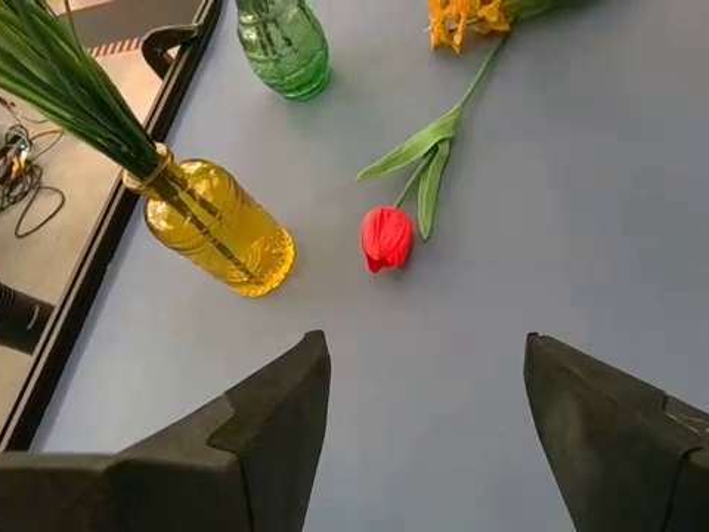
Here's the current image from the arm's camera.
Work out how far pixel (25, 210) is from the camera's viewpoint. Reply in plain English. The estimated depth of pixel (25, 210) from the camera is 2252 mm.
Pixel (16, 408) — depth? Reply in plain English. The picture puts pixel (16, 408) at a depth of 399 mm.
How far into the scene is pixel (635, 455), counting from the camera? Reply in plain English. From where the picture was taken, pixel (635, 455) is about 64 mm away.
